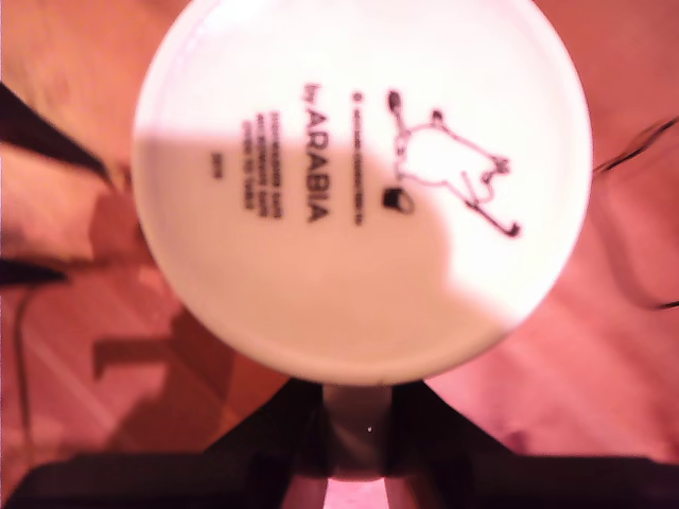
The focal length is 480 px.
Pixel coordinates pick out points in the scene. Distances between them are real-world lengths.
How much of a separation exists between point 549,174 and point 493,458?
4.3cm

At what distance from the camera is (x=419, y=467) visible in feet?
0.262

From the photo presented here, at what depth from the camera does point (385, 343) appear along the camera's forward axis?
7.6 cm

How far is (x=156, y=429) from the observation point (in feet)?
0.924

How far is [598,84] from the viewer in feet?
1.187

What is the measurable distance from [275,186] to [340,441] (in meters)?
0.053

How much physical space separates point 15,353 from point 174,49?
11.06 inches

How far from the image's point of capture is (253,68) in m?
0.076

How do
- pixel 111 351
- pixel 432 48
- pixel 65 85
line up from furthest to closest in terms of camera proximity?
pixel 65 85
pixel 111 351
pixel 432 48

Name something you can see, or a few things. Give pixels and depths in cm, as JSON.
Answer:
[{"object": "coffee cup", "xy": [361, 180], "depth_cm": 7.7}]

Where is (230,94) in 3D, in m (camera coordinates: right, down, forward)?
(-0.018, -0.025, 0.076)

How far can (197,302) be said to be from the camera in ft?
0.246

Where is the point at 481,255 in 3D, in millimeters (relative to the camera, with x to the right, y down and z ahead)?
(21, 0, 76)

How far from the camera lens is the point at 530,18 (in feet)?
0.246

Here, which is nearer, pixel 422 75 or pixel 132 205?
pixel 422 75

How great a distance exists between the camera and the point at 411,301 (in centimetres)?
7.6

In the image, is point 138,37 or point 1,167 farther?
point 138,37

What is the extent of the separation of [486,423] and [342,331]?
0.850 feet
